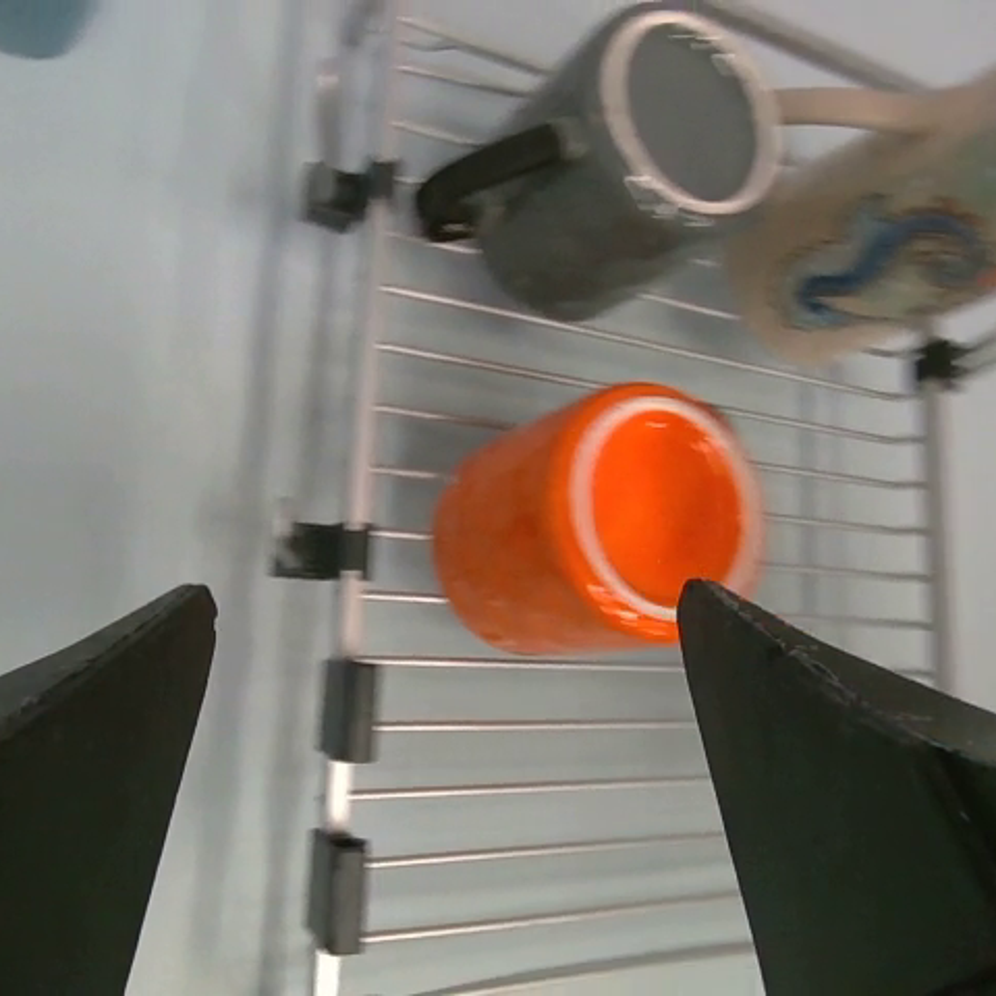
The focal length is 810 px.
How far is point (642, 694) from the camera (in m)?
0.383
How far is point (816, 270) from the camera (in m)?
0.338
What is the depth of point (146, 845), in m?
0.118
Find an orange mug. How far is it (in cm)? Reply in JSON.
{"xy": [602, 519], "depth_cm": 23.9}
